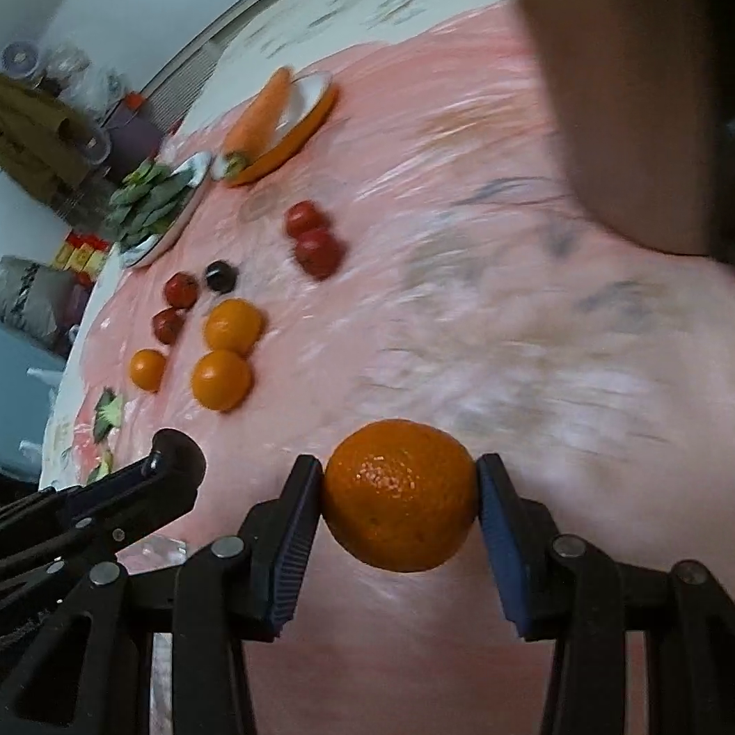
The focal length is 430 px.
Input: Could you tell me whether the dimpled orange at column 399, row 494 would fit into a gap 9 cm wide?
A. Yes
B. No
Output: A. Yes
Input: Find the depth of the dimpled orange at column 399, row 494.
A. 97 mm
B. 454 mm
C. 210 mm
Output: A. 97 mm
